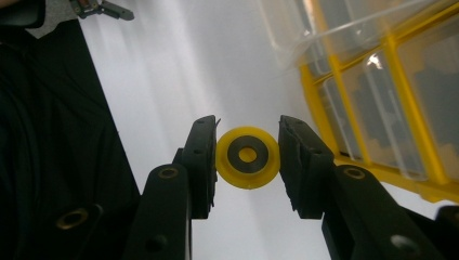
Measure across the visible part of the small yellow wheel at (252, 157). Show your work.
Actual size: about 2.4 cm
Edges: (217, 157), (279, 157)
Size in the image = 279 - 217 = 62 px
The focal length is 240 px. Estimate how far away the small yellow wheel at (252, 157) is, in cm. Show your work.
Distance = focal length * actual size / size in the image = 240 * 2.4 / 62 = 9.3 cm
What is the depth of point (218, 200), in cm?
40.8
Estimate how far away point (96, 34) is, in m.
0.402
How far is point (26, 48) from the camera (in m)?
0.465
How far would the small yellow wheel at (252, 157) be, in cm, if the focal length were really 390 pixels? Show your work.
Distance = focal length * actual size / size in the image = 390 * 2.4 / 62 = 15.1 cm
